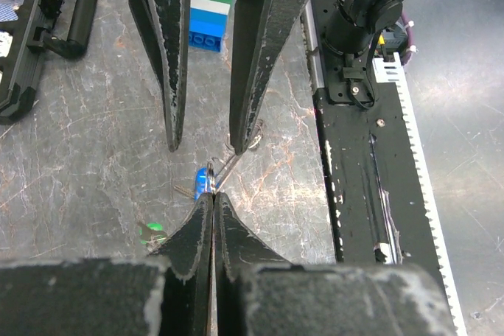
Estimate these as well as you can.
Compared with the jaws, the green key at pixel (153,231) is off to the left.
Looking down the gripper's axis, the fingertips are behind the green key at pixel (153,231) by 9.2cm.
